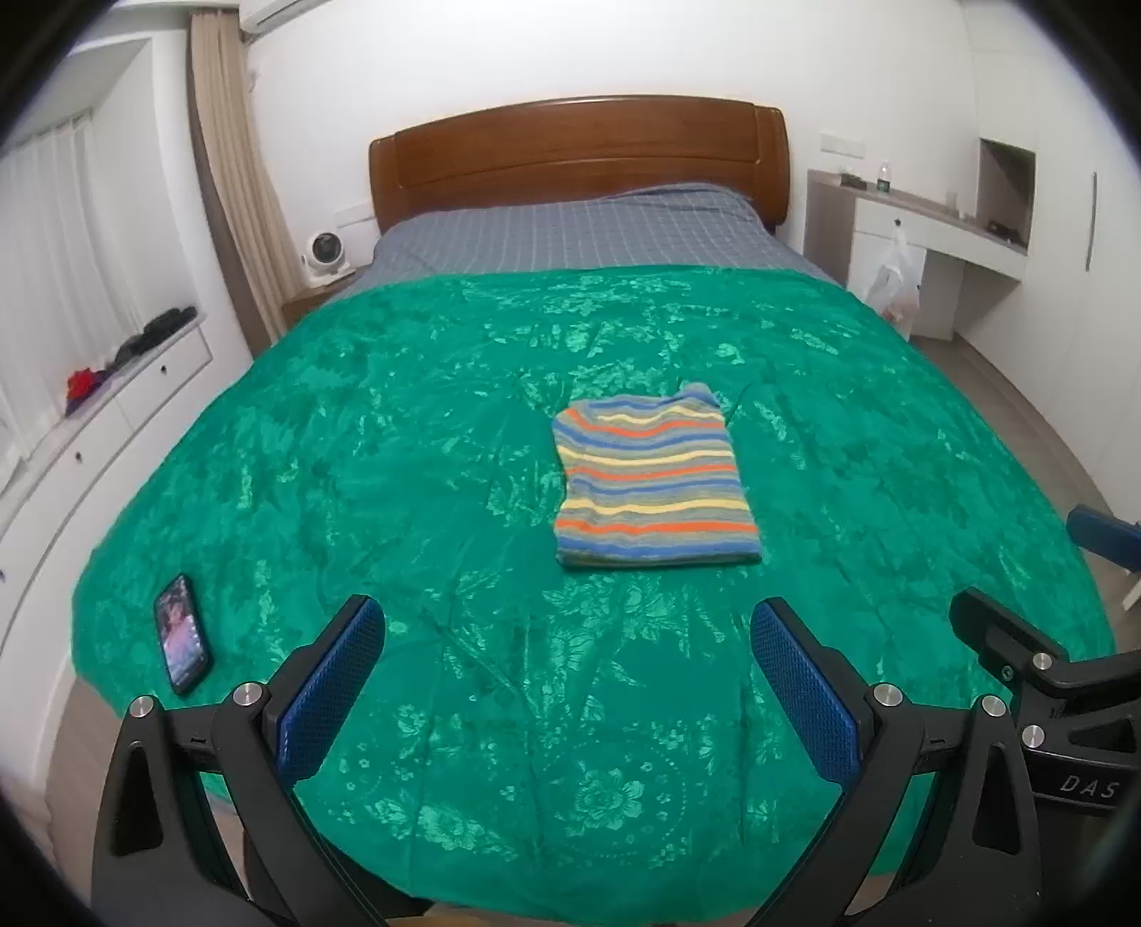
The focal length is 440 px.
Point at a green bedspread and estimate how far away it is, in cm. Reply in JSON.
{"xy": [399, 443], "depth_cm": 54.5}
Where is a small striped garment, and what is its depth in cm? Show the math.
Pixel: (652, 480)
Edges: (565, 479), (739, 472)
Span in pixels = √((739 − 565)² + (479 − 472)²) = 174 px
Actual span ≈ 17.8 cm
Depth = focal length × actual span ÷ span in pixels = 440 × 17.8 ÷ 174 = 45.0 cm
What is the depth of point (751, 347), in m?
0.67
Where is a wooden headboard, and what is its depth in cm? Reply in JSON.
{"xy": [577, 154], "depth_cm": 144.3}
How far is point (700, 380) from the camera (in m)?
0.60
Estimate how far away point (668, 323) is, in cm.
76.3
